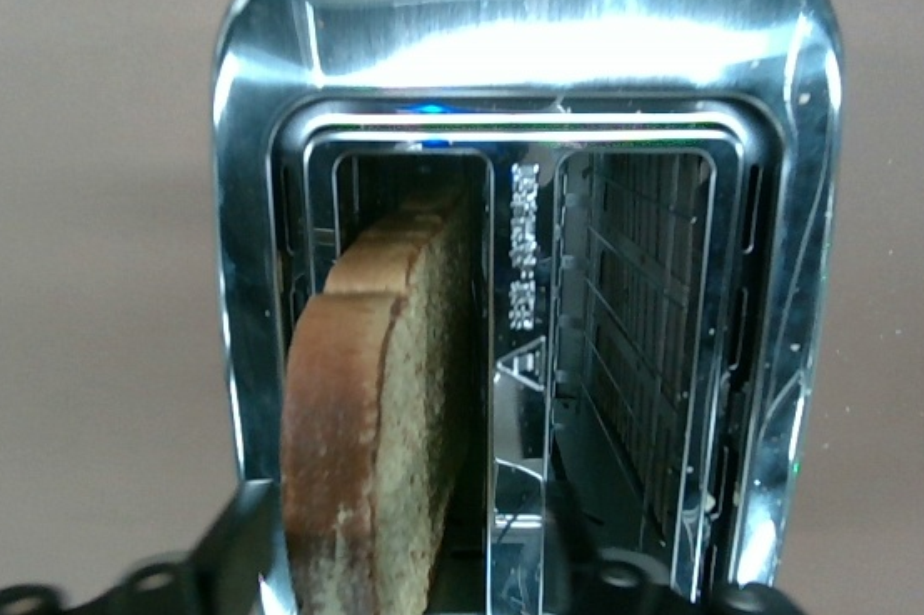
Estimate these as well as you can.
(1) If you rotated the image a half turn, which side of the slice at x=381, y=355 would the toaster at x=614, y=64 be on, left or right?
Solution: Left.
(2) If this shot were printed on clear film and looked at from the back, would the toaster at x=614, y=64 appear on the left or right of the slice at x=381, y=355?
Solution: Left.
